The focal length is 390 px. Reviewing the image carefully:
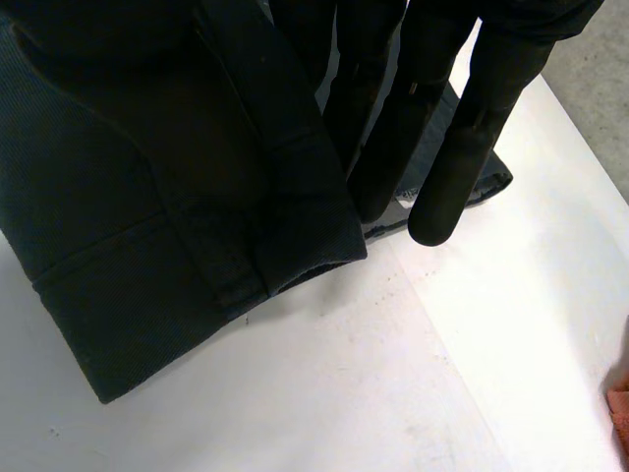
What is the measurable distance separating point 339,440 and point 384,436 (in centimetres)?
2.4

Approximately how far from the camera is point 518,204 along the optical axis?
13.25 inches

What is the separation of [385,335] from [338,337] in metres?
0.029

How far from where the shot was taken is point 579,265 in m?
0.355

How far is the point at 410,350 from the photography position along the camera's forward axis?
0.193 metres

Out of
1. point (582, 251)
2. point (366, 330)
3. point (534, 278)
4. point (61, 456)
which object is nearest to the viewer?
point (61, 456)

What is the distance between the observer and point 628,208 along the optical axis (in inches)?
21.97

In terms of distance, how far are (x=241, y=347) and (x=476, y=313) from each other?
0.156 metres

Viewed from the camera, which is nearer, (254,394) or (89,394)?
(89,394)

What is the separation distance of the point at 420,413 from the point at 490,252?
0.143 m

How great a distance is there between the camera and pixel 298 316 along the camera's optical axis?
0.165 metres

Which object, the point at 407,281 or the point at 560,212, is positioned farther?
the point at 560,212

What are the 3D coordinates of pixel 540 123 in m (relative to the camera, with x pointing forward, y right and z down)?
(0.481, 0.287, -0.137)

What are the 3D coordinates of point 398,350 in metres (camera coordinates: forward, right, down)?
(0.189, 0.043, 0.057)

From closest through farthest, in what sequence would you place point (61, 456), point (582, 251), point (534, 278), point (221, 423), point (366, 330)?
point (61, 456), point (221, 423), point (366, 330), point (534, 278), point (582, 251)

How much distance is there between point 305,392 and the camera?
152mm

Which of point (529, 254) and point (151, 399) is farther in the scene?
point (529, 254)

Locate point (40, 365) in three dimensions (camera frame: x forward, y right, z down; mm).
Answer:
(111, -78, 38)

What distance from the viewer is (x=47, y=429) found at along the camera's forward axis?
0.106 meters

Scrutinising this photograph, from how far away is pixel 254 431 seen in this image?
13.5cm

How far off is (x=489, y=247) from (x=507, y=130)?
0.185 m

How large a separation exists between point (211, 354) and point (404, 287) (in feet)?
0.371

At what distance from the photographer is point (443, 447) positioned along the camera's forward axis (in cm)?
17.9
